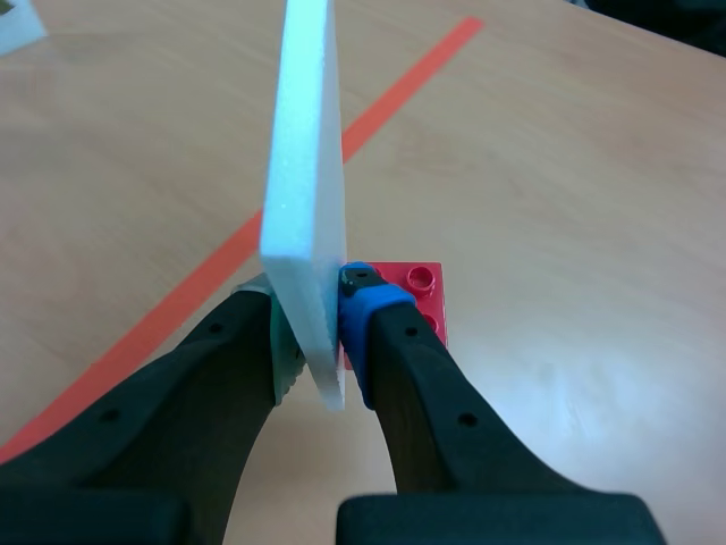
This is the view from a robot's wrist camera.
The depth at the spot at pixel (115, 258) is 27.4 centimetres.
The distance of the spot at pixel (115, 258) from the spot at pixel (221, 411) is about 23.2 centimetres.
In camera coordinates, the spot at pixel (305, 371) has a depth of 24.2 centimetres.
